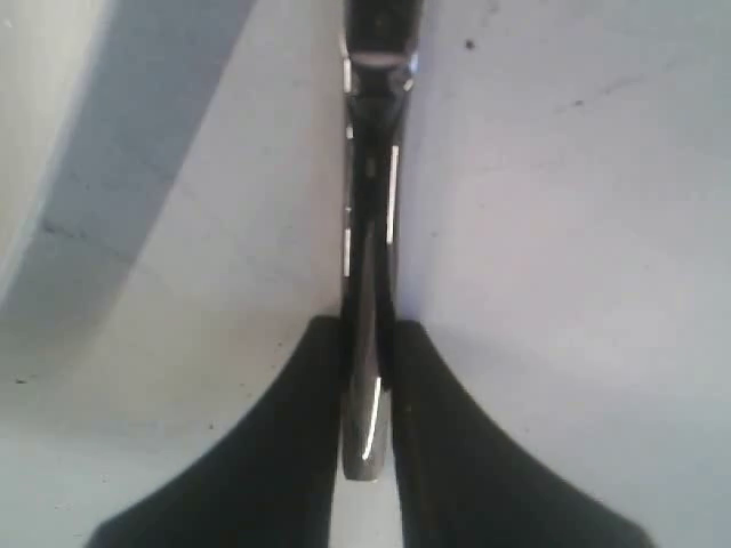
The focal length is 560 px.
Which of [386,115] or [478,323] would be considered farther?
[478,323]

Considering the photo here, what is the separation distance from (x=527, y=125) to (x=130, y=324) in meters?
0.084

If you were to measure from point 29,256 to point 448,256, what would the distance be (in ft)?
0.254

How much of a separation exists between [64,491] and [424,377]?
103 mm

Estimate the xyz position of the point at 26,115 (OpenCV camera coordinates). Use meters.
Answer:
(-0.054, -0.021, 0.091)

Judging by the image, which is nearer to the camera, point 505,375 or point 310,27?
point 310,27

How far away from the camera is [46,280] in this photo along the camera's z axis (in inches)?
4.24

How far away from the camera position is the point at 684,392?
0.403ft

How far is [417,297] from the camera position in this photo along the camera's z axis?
0.109 metres

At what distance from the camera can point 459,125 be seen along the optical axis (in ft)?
0.300

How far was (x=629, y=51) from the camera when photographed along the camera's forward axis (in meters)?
0.086

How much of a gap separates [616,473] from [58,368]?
0.424ft

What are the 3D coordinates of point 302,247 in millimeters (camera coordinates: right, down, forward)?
(-12, 0, 105)

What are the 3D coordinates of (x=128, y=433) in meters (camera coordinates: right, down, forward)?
(-0.054, 0.042, 0.130)

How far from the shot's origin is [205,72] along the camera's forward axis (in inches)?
3.48

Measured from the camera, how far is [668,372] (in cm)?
12.0

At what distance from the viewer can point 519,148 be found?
93mm

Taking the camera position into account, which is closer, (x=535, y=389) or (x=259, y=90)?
(x=259, y=90)

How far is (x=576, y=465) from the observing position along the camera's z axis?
0.444 ft

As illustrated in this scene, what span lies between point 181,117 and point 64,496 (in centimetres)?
10.6
